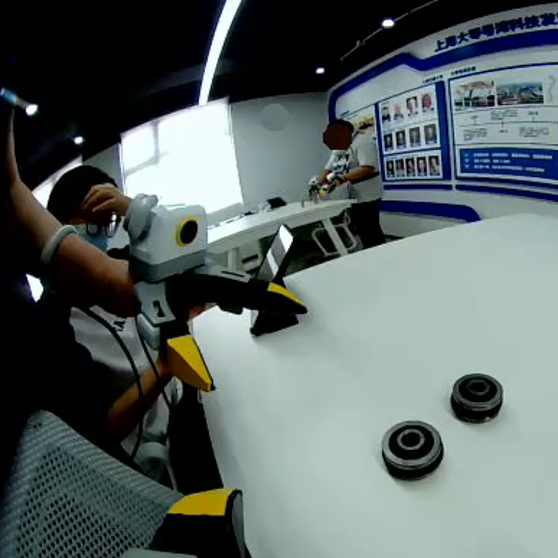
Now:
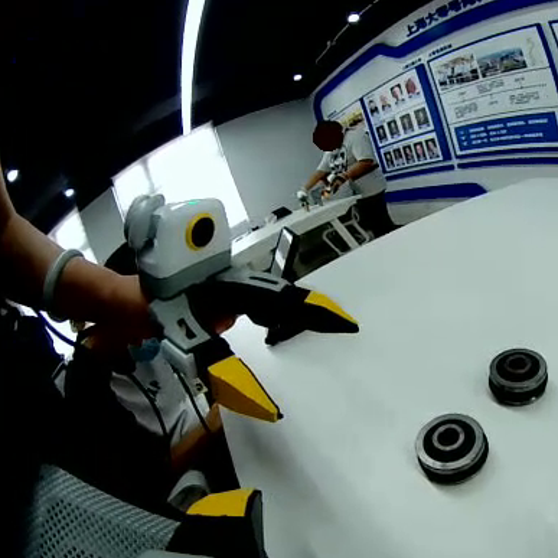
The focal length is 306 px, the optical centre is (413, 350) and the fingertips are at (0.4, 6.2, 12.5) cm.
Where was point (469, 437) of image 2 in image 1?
[428, 442]
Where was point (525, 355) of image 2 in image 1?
[485, 380]
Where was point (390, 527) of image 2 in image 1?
[351, 509]
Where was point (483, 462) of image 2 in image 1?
[438, 464]
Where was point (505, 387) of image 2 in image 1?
[464, 405]
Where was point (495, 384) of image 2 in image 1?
[456, 401]
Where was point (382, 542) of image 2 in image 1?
[344, 522]
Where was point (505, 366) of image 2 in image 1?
[467, 388]
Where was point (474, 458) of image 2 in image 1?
[431, 459]
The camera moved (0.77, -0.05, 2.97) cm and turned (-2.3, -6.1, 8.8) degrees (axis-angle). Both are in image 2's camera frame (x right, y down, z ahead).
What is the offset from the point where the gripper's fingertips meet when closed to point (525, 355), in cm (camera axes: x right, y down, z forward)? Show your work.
Same point in image 1: (485, 380)
Lens distortion: small
Without the rotation = (485, 380) rotated by (2.3, 6.1, -8.8) degrees = (523, 354)
Disparity in x = 523 - 525 = -2 px, too small to triangulate
Estimated depth ~ 21.1 cm
Right of the camera ~ 8.1 cm
Down from the camera ~ 0.4 cm
From the fingertips = (right, down, depth) - fingertips = (8.1, 0.4, 21.1) - (0.4, 6.2, 12.5) = (7.7, -5.8, 8.6) cm
If I closed now, would that point be between the fingertips? no
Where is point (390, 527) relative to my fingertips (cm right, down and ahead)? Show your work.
Same point in image 1: (351, 509)
Lens distortion: significant, but it mostly cancels in the depth
Without the rotation = (351, 509) rotated by (2.3, 6.1, -8.8) degrees = (408, 497)
Disparity in y = 497 - 527 = -30 px
Pixels from centre = 497 - 350 = 147 px
Depth = (focal length * move down - pixels from centre * move ahead) / disparity = (306 * (-0.05) - 147 * 2.97) / (-30) = (-15.3 - 436.59) / (-30) = -451.89 / (-30) = 15.1 cm
Right of the camera ~ -1.3 cm
Down from the camera ~ 9.9 cm
From the fingertips = (right, down, depth) - fingertips = (-1.3, 9.9, 15.1) - (0.4, 6.2, 12.5) = (-1.7, 3.7, 2.6) cm
If I closed now, would that point be between the fingertips? no
